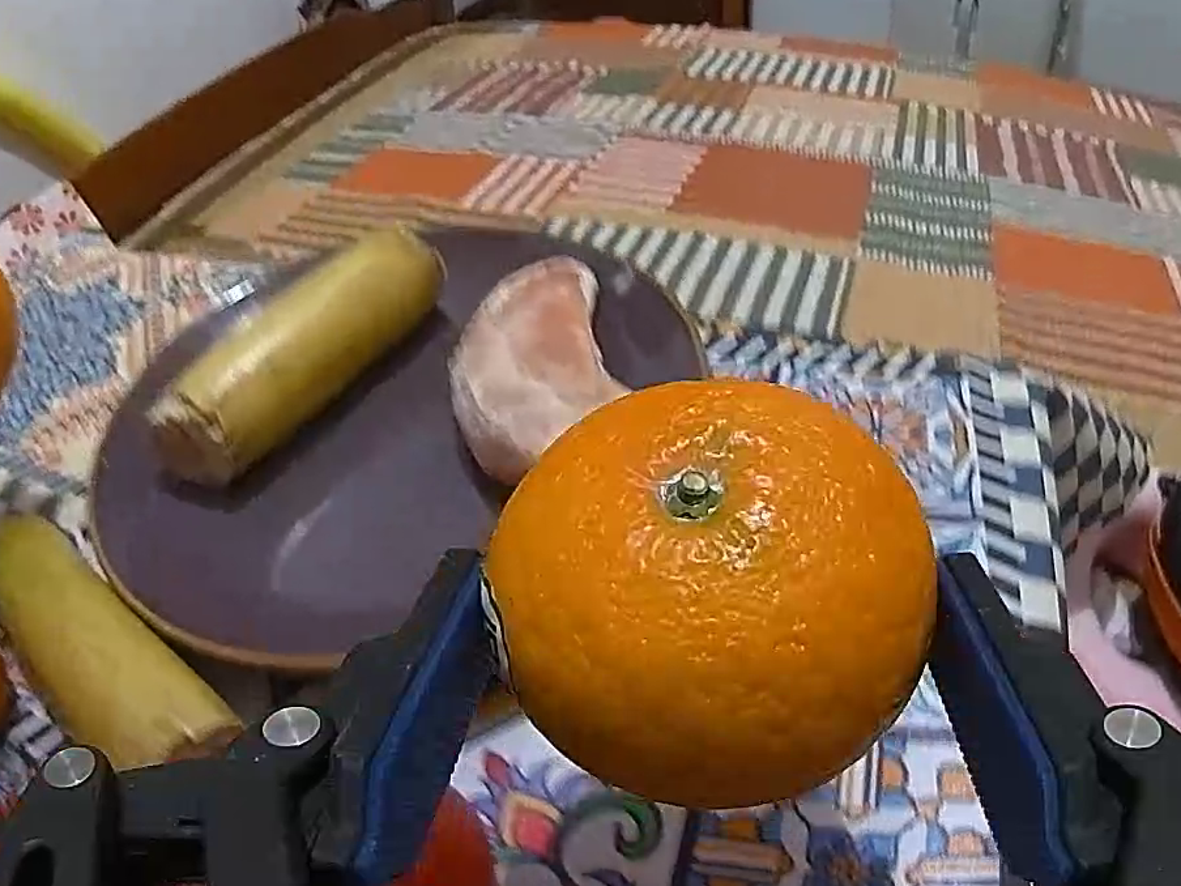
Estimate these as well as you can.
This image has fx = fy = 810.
Prompt: A pointer held at the pink peeled pomelo segment should indicate the big orange at (710, 567). Which way in the image does it aim horizontally, right or left?
Response: right

Prompt: To move the view from the pink peeled pomelo segment over to the big orange at (710, 567), should the camera pan right or left?
Response: right

Prompt: Zoomed in at the bottom of this image and scrolling up, which of the pink peeled pomelo segment or the big orange at (710, 567) comes into view first?
Response: the big orange

